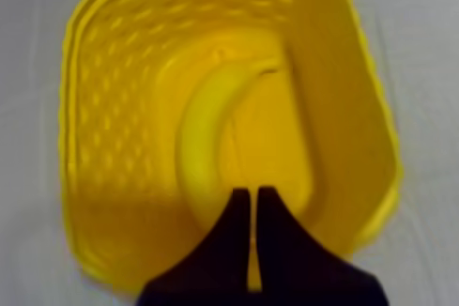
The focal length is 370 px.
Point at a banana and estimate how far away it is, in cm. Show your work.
Location: (220, 92)
Edges: (187, 201), (243, 62)
Apparent size = √((243 − 187)² + (201 − 62)²) = 150 px
Physical size ≈ 12.8 cm
Depth = focal length × physical size / apparent size = 370 × 12.8 / 150 = 31.6 cm
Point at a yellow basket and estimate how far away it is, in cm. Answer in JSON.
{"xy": [185, 5], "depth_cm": 28.2}
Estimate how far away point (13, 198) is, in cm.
33.7
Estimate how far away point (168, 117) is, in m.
0.309
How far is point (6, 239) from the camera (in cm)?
32.5
